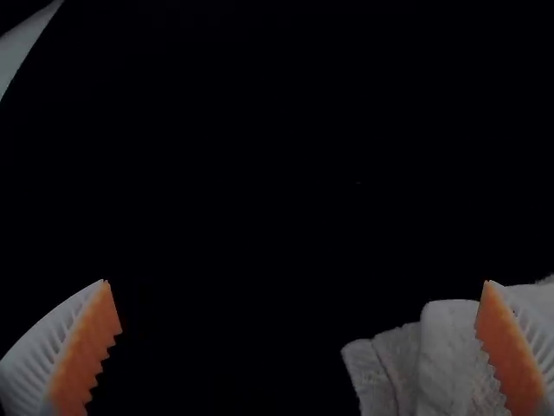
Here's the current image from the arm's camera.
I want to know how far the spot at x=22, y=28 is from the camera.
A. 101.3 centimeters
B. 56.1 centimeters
B.

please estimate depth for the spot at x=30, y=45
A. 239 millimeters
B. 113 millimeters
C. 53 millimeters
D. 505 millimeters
D.

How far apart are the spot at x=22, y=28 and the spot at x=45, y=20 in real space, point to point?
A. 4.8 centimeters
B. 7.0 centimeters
A.

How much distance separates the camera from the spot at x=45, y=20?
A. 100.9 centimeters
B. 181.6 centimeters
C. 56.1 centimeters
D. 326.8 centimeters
C.

